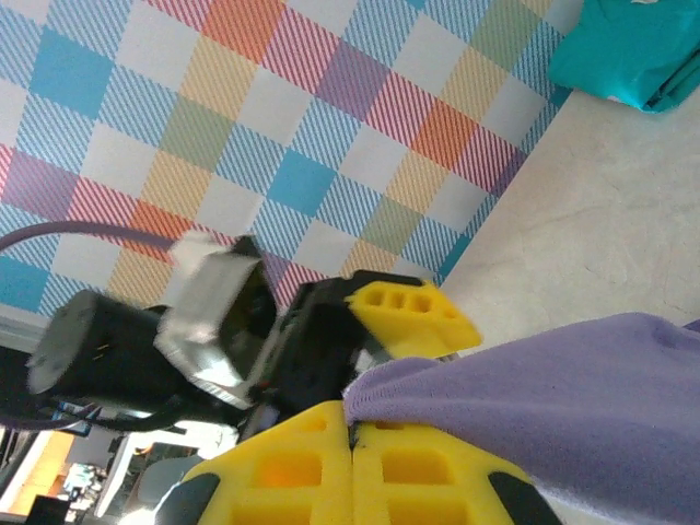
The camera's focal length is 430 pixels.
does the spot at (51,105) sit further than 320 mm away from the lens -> yes
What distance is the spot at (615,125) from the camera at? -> 541 mm
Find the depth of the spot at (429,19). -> 622 mm
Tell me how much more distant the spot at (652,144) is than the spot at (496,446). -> 403 mm
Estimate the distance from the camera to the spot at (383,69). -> 640 mm
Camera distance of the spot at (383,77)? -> 645 mm
